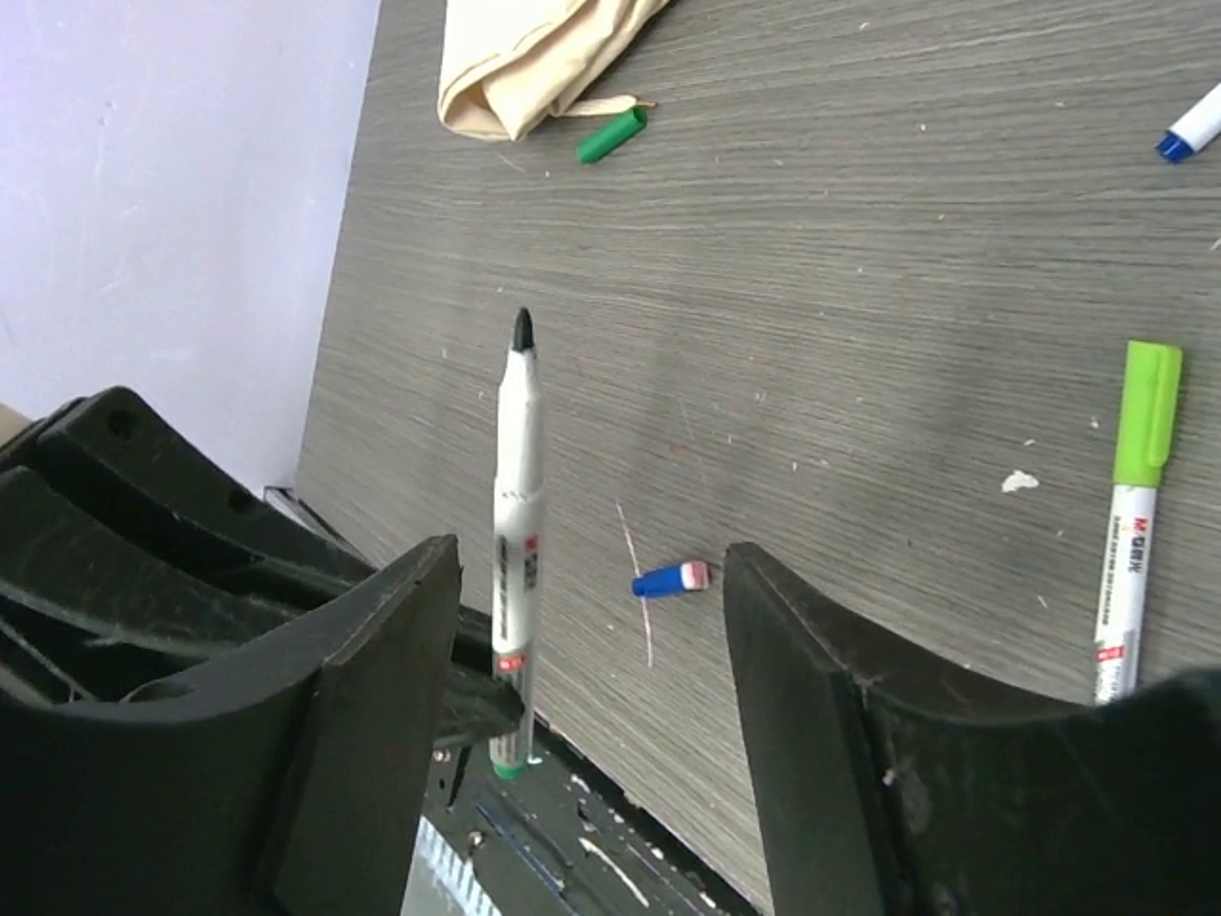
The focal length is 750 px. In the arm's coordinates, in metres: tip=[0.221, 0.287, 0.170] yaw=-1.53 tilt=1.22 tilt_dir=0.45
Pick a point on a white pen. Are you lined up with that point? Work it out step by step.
White pen: pixel (519, 510)
Going straight down, the gripper lands at: (938, 569)
Error right in the picture ≈ -0.003 m
Error up in the picture ≈ 0.008 m
Picture right, in the arm's axes = (cos(yaw), sin(yaw)) = (cos(-1.53), sin(-1.53)) = (0.041, -0.999)
Picture up, in the arm's axes = (-sin(yaw), cos(yaw)) = (0.999, 0.041)
Move = error right × picture right + error up × picture up = -0.003 × (0.041, -0.999) + 0.008 × (0.999, 0.041) = (0.008, 0.003) m
New position = tip + move = (0.221, 0.287) + (0.008, 0.003) = (0.229, 0.290) m
Length of the move = √(0.008² + 0.003²) = 0.009 m
Lined up (within 0.02 m)? 0.009 < 0.02, so yes
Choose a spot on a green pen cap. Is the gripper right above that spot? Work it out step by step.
Green pen cap: pixel (1155, 363)
Going straight down, the gripper lands at: (938, 569)
Error right in the picture ≈ 0.069 m
Error up in the picture ≈ 0.054 m
Picture right, in the arm's axes = (cos(yaw), sin(yaw)) = (cos(-1.53), sin(-1.53)) = (0.041, -0.999)
Picture up, in the arm's axes = (-sin(yaw), cos(yaw)) = (0.999, 0.041)
Move = error right × picture right + error up × picture up = 0.069 × (0.041, -0.999) + 0.054 × (0.999, 0.041) = (0.057, -0.067) m
New position = tip + move = (0.221, 0.287) + (0.057, -0.067) = (0.278, 0.220) m
Length of the move = √(0.057² + (-0.067)²) = 0.088 m
Lined up (within 0.02 m)? 0.088 ≥ 0.02, so no
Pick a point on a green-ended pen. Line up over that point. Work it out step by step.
Green-ended pen: pixel (603, 142)
Going straight down, the gripper lands at: (938, 569)
Error right in the picture ≈ -0.146 m
Error up in the picture ≈ 0.220 m
Picture right, in the arm's axes = (cos(yaw), sin(yaw)) = (cos(-1.53), sin(-1.53)) = (0.041, -0.999)
Picture up, in the arm's axes = (-sin(yaw), cos(yaw)) = (0.999, 0.041)
Move = error right × picture right + error up × picture up = -0.146 × (0.041, -0.999) + 0.220 × (0.999, 0.041) = (0.214, 0.155) m
New position = tip + move = (0.221, 0.287) + (0.214, 0.155) = (0.435, 0.442) m
Length of the move = √(0.214² + 0.155²) = 0.264 m
Lined up before moving (within 0.02 m)? 0.264 ≥ 0.02, so no
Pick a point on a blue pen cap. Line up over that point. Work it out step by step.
Blue pen cap: pixel (1172, 147)
Going straight down, the gripper lands at: (938, 569)
Error right in the picture ≈ 0.079 m
Error up in the picture ≈ 0.114 m
Picture right, in the arm's axes = (cos(yaw), sin(yaw)) = (cos(-1.53), sin(-1.53)) = (0.041, -0.999)
Picture up, in the arm's axes = (-sin(yaw), cos(yaw)) = (0.999, 0.041)
Move = error right × picture right + error up × picture up = 0.079 × (0.041, -0.999) + 0.114 × (0.999, 0.041) = (0.117, -0.074) m
New position = tip + move = (0.221, 0.287) + (0.117, -0.074) = (0.338, 0.213) m
Length of the move = √(0.117² + (-0.074)²) = 0.138 m
Lined up before moving (within 0.02 m)? 0.138 ≥ 0.02, so no
